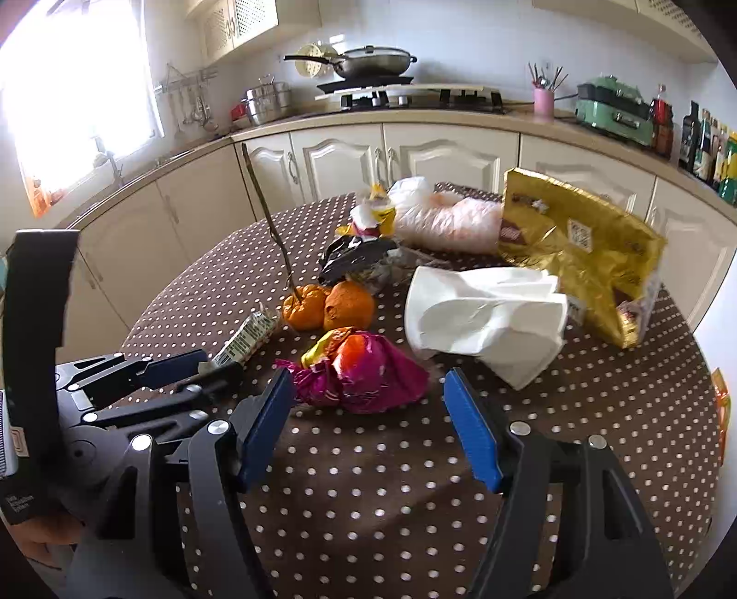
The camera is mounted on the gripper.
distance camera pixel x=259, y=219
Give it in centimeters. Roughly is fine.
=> 138 centimeters
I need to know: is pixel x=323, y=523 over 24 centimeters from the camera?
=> No
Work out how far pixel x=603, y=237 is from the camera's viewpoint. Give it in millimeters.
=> 130 millimeters
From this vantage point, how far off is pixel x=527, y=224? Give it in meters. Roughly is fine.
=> 0.18 meters
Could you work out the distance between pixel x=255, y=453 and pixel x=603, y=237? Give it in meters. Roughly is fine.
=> 0.21 meters
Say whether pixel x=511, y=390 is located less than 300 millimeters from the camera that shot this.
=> Yes
